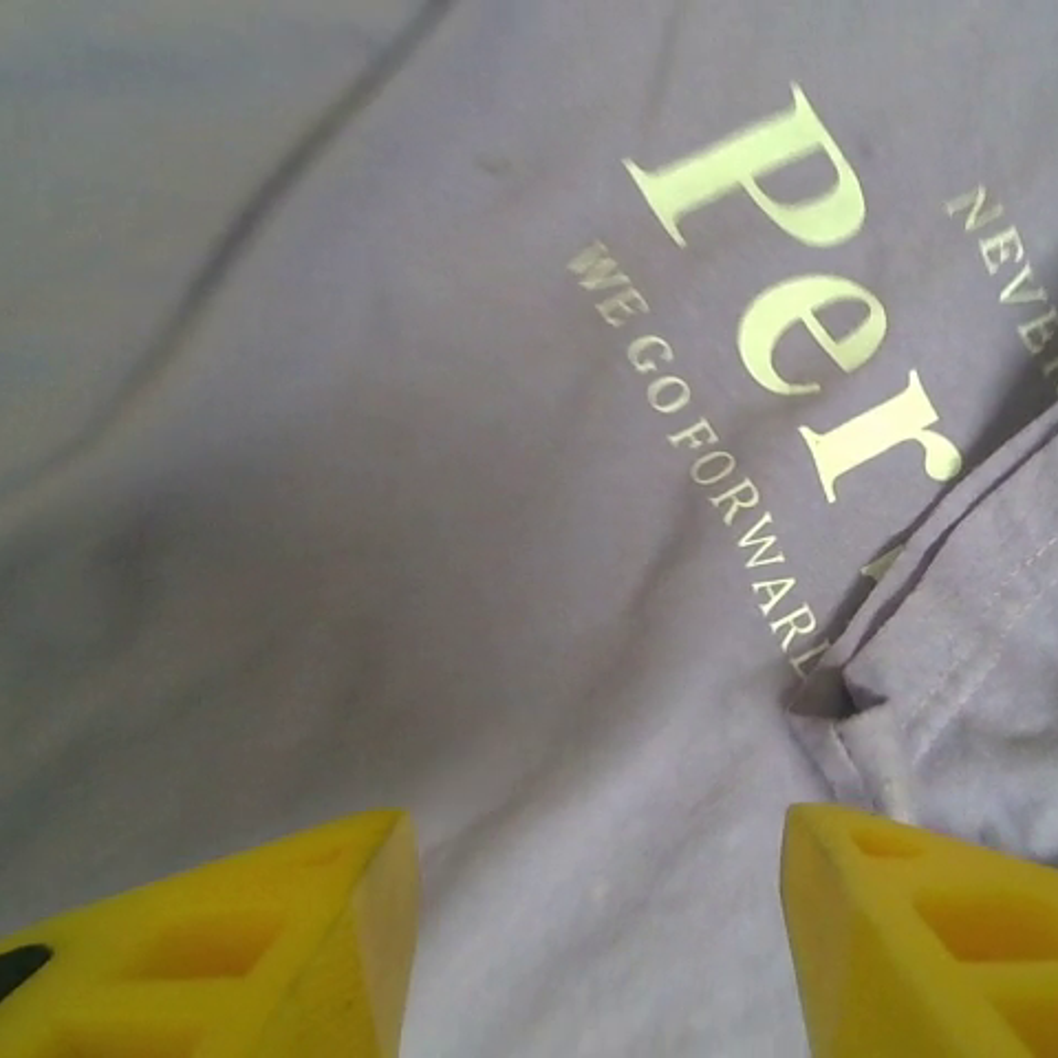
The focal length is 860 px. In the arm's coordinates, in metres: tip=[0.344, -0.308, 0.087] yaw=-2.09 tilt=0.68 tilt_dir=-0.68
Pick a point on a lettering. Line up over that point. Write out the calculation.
Lettering: pixel (799, 307)
Where the gripper would land: (554, 795)
Error right in the picture: about 0.054 m
Error up in the picture: about 0.100 m
Picture right, in the arm's axes = (cos(yaw), sin(yaw)) = (cos(-2.09), sin(-2.09)) = (-0.496, -0.868)
Picture up, in the arm's axes = (-sin(yaw), cos(yaw)) = (0.868, -0.496)
Move = error right * picture right + error up * picture up = 0.054 * (-0.496, -0.868) + 0.100 * (0.868, -0.496) = (0.060, -0.096) m
Target = tip + move = (0.344, -0.308) + (0.060, -0.096) = (0.404, -0.404) m
Length of the move = sqrt(0.060^2 + (-0.096)^2) = 0.113 m
Lined up to begin with (within 0.02 m)? 0.113 >= 0.02, so no
